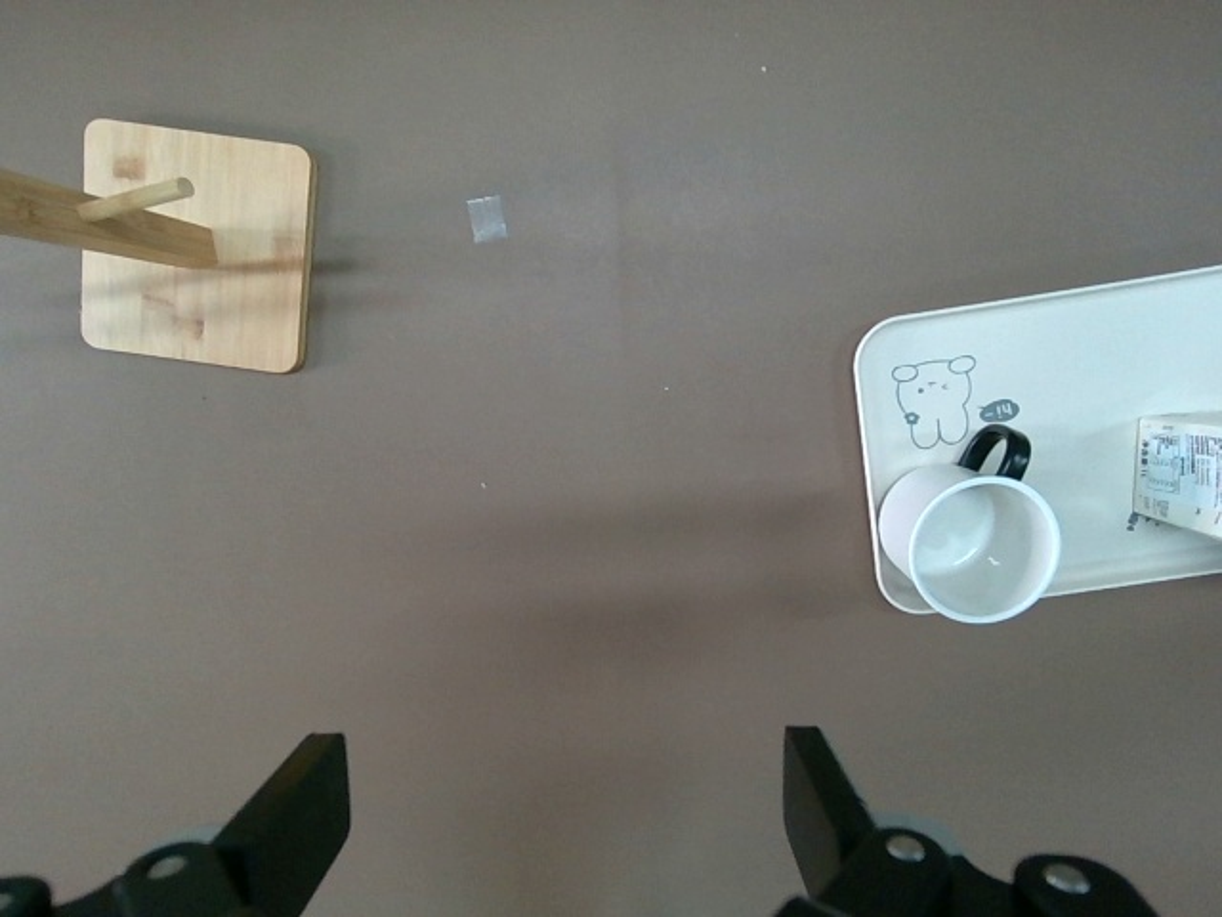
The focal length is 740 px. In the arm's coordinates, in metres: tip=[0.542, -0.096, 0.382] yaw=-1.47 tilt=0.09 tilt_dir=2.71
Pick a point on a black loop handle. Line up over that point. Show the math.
Black loop handle: pixel (1016, 459)
Going straight down, the gripper lands at: (627, 462)
Offset right in the picture: about 0.252 m
Offset up in the picture: about 0.009 m
Picture right, in the arm's axes = (cos(yaw), sin(yaw)) = (cos(-1.47), sin(-1.47)) = (0.101, -0.995)
Picture up, in the arm's axes = (-sin(yaw), cos(yaw)) = (0.995, 0.101)
Move = offset right * picture right + offset up * picture up = 0.252 * (0.101, -0.995) + 0.009 * (0.995, 0.101) = (0.034, -0.250) m
New position = tip + move = (0.542, -0.096) + (0.034, -0.250) = (0.576, -0.346) m
Distance to move = sqrt(0.034^2 + (-0.250)^2) = 0.252 m
Lined up to begin with (within 0.02 m)? 0.252 >= 0.02, so no
